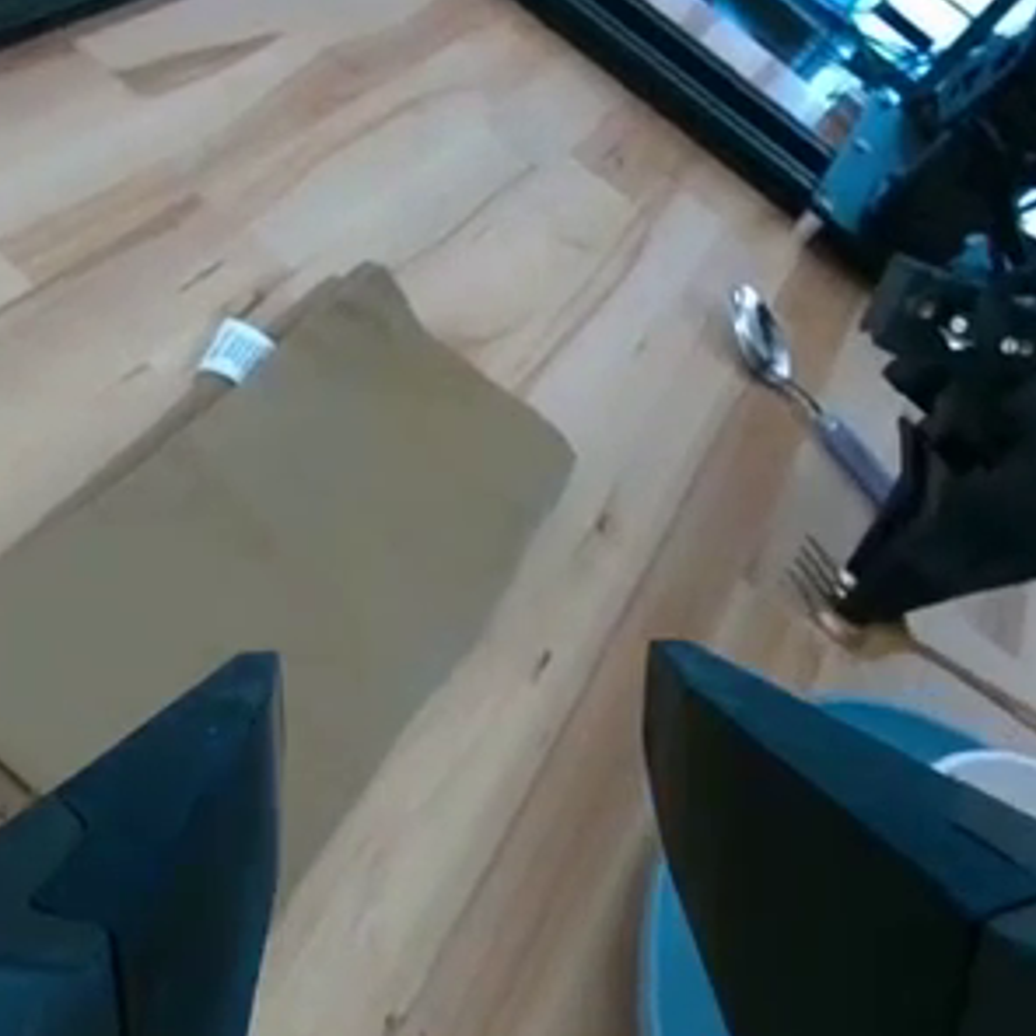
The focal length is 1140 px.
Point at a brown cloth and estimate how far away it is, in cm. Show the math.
Position in the image: (316, 516)
Endpoints: (106, 468), (395, 738)
Span in the image = √((395 − 106)² + (738 − 468)²) = 396 px
Physical span ≈ 11.7 cm
Depth = focal length × physical span / span in the image = 1140 × 11.7 / 396 = 33.7 cm
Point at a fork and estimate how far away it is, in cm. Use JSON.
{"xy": [883, 642], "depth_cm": 46.6}
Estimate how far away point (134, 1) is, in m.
0.499
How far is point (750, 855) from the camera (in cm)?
8.3
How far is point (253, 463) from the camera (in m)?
0.356
